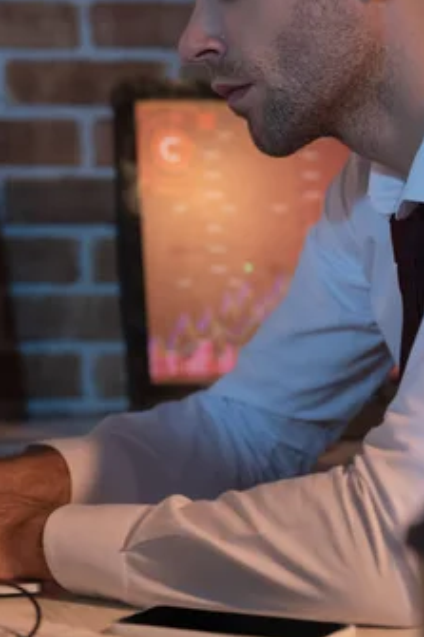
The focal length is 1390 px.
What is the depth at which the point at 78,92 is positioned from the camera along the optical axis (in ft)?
6.69

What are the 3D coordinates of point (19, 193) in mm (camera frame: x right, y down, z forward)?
(-283, -185, 2049)

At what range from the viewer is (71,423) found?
77.8 inches

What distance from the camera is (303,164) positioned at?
1.98 metres

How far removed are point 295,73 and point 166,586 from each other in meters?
0.67

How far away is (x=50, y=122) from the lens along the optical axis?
2.04 m

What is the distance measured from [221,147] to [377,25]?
0.48 metres

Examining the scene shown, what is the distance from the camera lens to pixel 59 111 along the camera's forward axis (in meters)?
2.04

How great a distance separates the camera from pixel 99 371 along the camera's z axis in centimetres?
207

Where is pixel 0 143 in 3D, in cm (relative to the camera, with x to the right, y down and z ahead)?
(-31, -26, 204)

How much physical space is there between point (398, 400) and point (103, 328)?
3.37 ft

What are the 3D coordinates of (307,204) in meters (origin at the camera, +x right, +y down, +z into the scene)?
(0.13, -0.16, 1.97)

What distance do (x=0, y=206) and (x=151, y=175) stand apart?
249mm

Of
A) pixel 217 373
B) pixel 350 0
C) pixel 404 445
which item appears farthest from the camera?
pixel 217 373

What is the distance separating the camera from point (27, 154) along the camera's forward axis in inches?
80.5

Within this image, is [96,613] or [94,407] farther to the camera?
[94,407]

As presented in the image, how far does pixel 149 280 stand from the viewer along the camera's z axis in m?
1.94

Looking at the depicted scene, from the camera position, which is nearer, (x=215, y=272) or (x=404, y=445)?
(x=404, y=445)

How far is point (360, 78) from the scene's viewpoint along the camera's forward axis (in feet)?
5.04

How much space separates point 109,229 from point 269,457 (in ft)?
1.79

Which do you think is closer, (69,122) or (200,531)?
(200,531)

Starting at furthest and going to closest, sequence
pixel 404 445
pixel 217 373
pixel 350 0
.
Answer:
pixel 217 373 → pixel 350 0 → pixel 404 445

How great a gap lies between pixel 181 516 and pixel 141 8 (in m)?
1.12
